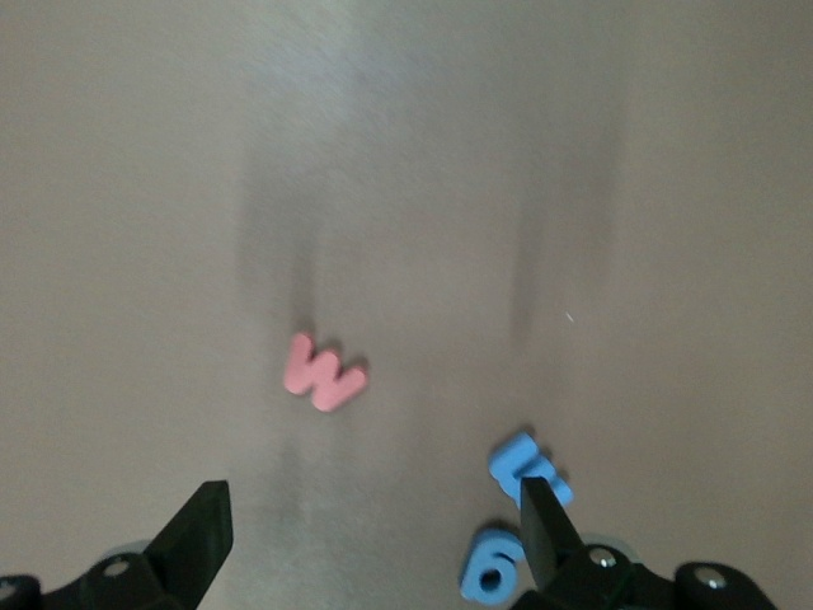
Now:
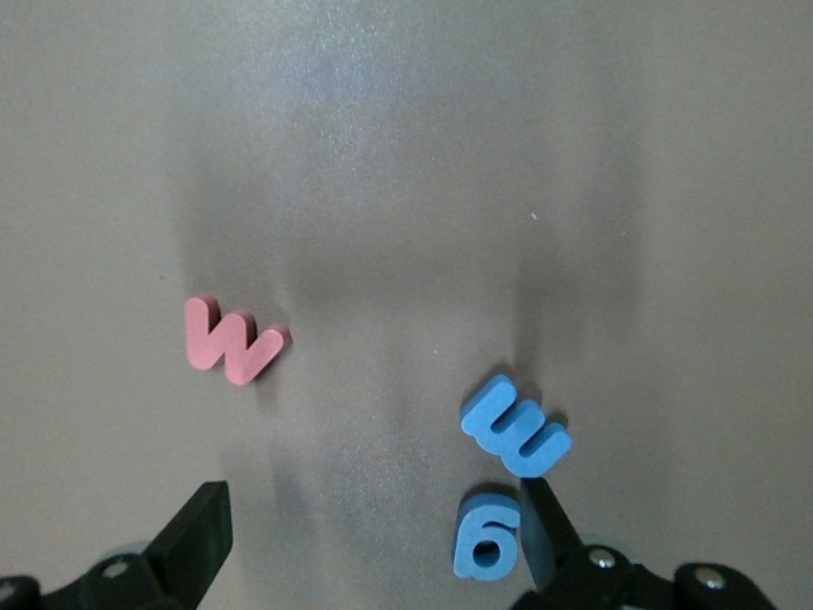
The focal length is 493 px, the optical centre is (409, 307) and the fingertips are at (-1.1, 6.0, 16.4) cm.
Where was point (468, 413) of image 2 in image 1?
[495, 459]
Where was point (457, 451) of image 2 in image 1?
[480, 490]
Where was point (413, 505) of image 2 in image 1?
[434, 531]
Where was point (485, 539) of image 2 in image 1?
[491, 567]
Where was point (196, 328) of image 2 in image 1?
[296, 358]
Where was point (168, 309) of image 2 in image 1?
[273, 338]
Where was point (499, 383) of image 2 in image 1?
[523, 438]
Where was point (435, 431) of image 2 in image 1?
[464, 471]
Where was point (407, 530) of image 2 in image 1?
[422, 553]
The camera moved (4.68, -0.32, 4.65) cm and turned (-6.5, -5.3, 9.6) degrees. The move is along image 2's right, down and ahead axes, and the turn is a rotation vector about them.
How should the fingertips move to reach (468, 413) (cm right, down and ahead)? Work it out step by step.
Same point in image 1: (495, 459)
Lens distortion: small
Corrected for the turn = (495, 459) rotated by (6.5, 5.3, -9.6) degrees = (559, 382)
Shift in x = 559 − 468 = 91 px
Pixels from centre = 559 − 409 = 150 px
Depth = (focal length × move right − pixels from centre × move ahead) ÷ shift = (493 × 4.68 − 150 × 4.65) ÷ 91 = (2307.24 − 697.5) ÷ 91 = 1609.74 ÷ 91 = 17.7 cm
Right of the camera = (x − centre x) × depth ÷ focal length = (468 − 409) × 17.7 ÷ 493 = 2.1 cm
Down from the camera = (y − centre y) × depth ÷ focal length = (413 − 307) × 17.7 ÷ 493 = 3.8 cm
From the fingertips = (right, down, depth) − fingertips = (2.1, 3.8, 17.7) − (-1.1, 6.0, 16.4) = (3.2, -2.2, 1.3) cm
If I closed now, would that point be between the fingertips? no
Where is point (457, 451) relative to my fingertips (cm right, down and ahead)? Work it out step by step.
Same point in image 1: (480, 490)
Lens distortion: small
Corrected for the turn = (480, 490) rotated by (6.5, 5.3, -9.6) degrees = (549, 414)
Shift in x = 549 − 457 = 92 px
Pixels from centre = 549 − 409 = 140 px
Depth = (focal length × move right − pixels from centre × move ahead) ÷ shift = (493 × 4.68 − 140 × 4.65) ÷ 92 = (2307.24 − 651) ÷ 92 = 1656.24 ÷ 92 = 18.0 cm
Right of the camera = (x − centre x) × depth ÷ focal length = (457 − 409) × 18.0 ÷ 493 = 1.8 cm
Down from the camera = (y − centre y) × depth ÷ focal length = (451 − 307) × 18.0 ÷ 493 = 5.3 cm
From the fingertips = (right, down, depth) − fingertips = (1.8, 5.3, 18.0) − (-1.1, 6.0, 16.4) = (2.9, -0.7, 1.6) cm
If I closed now, would that point be between the fingertips? no
